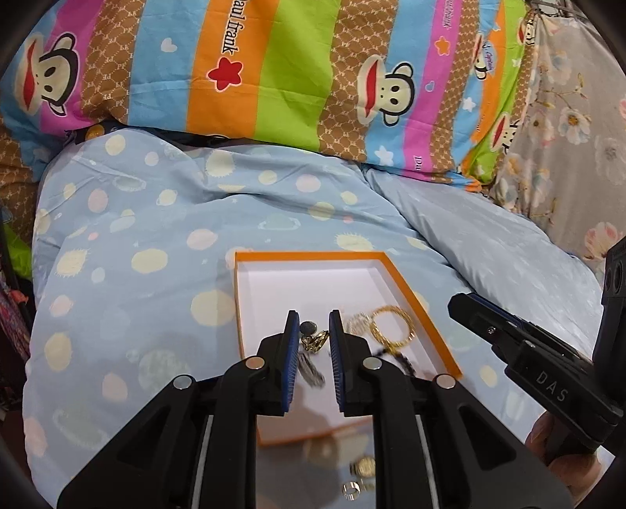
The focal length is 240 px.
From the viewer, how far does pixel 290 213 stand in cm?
40.1

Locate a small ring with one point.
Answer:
(350, 490)

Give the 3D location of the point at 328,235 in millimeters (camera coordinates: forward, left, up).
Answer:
(398, -25, 32)

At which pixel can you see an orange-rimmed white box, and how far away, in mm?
(313,255), 303 mm

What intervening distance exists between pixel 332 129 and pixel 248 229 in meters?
0.321

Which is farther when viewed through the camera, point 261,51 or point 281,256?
point 261,51

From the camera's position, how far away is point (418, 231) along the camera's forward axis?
0.482 meters

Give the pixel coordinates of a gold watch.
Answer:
[366, 466]

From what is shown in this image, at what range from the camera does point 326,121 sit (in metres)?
0.482

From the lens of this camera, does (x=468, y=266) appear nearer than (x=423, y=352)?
No

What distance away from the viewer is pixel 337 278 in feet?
1.031

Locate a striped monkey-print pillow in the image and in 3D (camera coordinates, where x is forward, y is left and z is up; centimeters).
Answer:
(274,78), at (37.7, 7.5, 34.3)

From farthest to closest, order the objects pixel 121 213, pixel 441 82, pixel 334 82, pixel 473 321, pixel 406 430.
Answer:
pixel 441 82, pixel 334 82, pixel 121 213, pixel 473 321, pixel 406 430

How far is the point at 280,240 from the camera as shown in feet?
1.155

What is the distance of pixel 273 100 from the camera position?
1.316 feet

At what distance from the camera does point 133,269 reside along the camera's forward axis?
23.5cm

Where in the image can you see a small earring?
(307, 328)

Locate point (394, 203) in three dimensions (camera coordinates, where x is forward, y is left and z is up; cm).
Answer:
(52.4, -18.7, 11.8)

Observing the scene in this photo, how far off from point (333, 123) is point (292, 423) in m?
0.551

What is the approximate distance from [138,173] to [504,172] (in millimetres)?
1322

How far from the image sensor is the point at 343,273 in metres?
0.324

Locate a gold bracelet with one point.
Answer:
(391, 325)

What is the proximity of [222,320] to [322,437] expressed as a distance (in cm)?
14.7
